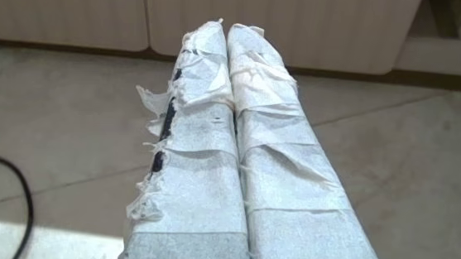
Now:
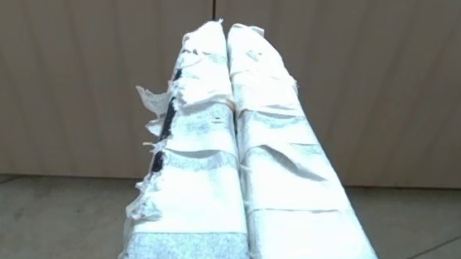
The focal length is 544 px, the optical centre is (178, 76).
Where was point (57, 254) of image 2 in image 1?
[25, 101]
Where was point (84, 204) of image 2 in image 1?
[52, 69]
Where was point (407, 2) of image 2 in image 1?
out of view
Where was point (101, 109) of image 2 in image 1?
out of view
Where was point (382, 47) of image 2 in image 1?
out of view
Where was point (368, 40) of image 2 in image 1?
out of view
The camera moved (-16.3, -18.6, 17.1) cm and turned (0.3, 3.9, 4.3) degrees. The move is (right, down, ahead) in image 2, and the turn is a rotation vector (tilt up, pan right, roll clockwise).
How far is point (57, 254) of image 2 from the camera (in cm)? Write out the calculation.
Same point in image 1: (25, 101)
Lens distortion: small
Corrected for the turn = (25, 101) rotated by (-0.3, -3.9, -4.3) degrees = (-13, 117)
Parallax in y = 117 - 254 = -137 px
Pixels from centre = 117 - 76 = 41 px
Depth = (focal length * move down - pixels from centre * move ahead) / parallax = (544 * (-18.6) - 41 * 17.1) / (-137) = (-10118.4 - 701.1) / (-137) = -10819.5 / (-137) = 79.0 cm
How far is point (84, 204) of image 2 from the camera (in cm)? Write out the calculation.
Same point in image 1: (52, 69)
Lens distortion: small
Corrected for the turn = (52, 69) rotated by (-0.3, -3.9, -4.3) degrees = (12, 83)
Parallax in y = 83 - 204 = -121 px
Pixels from centre = 83 - 76 = 7 px
Depth = (focal length * move down - pixels from centre * move ahead) / parallax = (544 * (-18.6) - 7 * 17.1) / (-121) = (-10118.4 - 119.7) / (-121) = -10238.1 / (-121) = 84.6 cm
